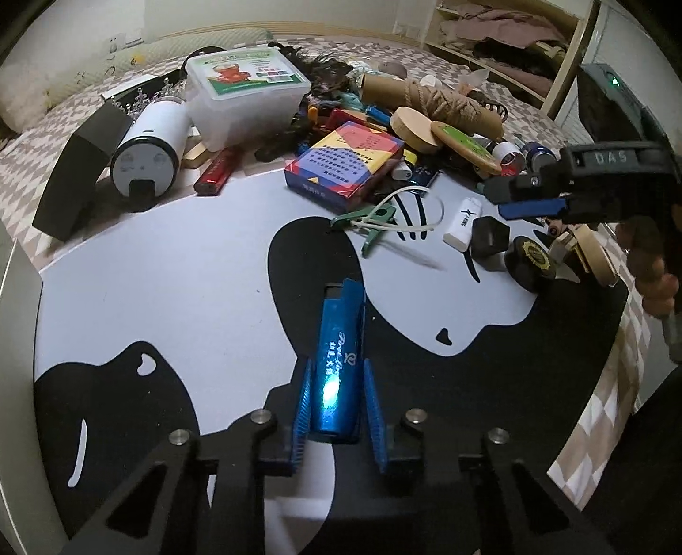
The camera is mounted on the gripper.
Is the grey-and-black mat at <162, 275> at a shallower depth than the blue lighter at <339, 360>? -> no
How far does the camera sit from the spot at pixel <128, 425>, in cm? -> 8.8 cm
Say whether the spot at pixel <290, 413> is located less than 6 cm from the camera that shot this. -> no
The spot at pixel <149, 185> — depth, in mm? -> 173 mm
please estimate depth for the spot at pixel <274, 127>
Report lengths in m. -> 0.238 m
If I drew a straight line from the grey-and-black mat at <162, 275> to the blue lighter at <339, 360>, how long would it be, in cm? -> 12.0 cm
